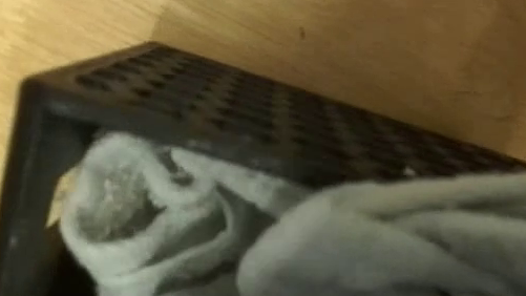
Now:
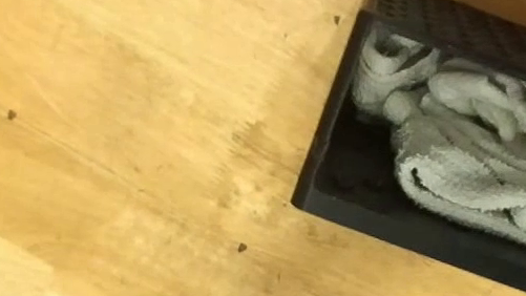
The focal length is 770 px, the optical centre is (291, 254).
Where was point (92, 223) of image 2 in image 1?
out of view
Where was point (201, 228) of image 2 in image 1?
out of view
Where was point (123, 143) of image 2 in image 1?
out of view
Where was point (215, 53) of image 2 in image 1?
out of view
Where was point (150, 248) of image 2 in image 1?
out of view
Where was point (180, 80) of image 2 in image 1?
out of view
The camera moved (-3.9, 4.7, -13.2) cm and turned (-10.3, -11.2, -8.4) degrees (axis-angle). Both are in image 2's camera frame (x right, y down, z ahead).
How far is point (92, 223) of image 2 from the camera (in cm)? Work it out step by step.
Match in image 1: out of view, so can't triangulate
Depth ~ 47.0 cm
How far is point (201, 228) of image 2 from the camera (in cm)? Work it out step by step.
Match in image 1: out of view, so can't triangulate
Depth ~ 46.1 cm
